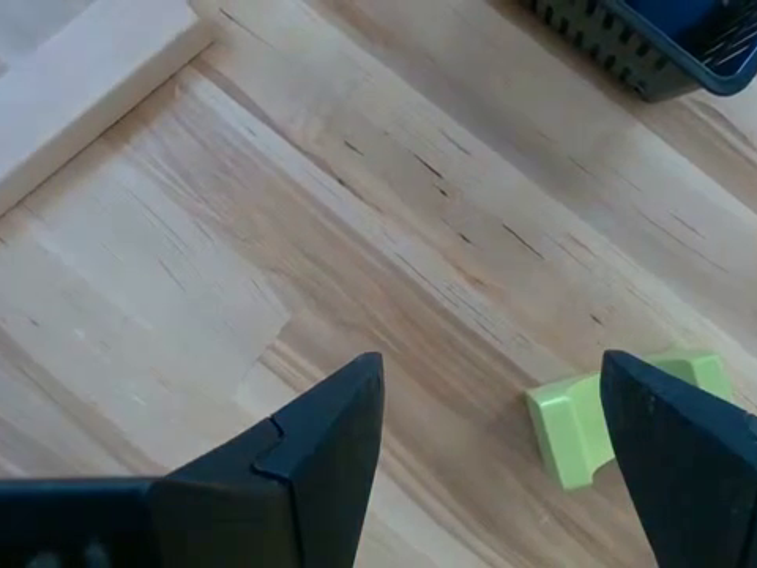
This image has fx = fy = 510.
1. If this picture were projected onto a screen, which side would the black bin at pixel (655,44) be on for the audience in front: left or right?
Right.
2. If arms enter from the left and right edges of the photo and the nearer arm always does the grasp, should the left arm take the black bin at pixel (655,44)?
No.
